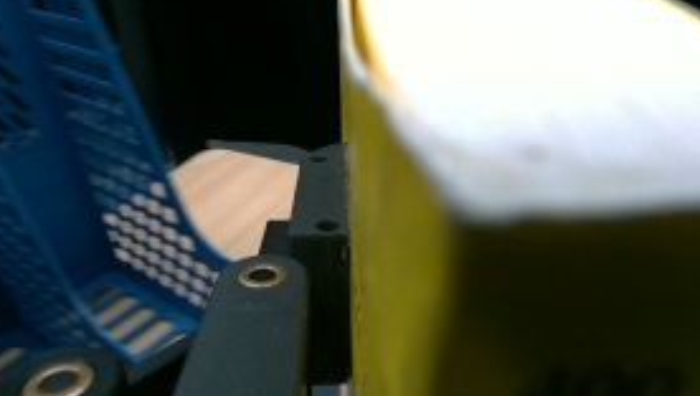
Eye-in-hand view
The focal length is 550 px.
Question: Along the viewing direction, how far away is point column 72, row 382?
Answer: ~0.06 metres

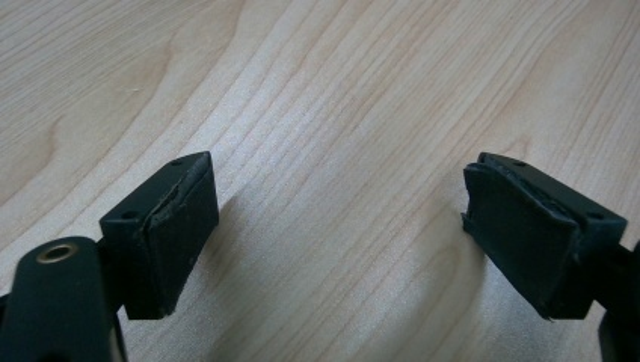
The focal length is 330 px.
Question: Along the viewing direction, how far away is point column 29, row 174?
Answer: ~0.11 metres

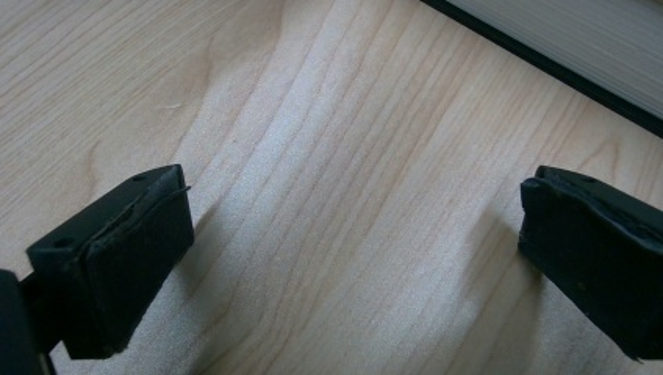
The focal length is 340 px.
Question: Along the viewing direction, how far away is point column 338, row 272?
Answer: ~0.09 metres

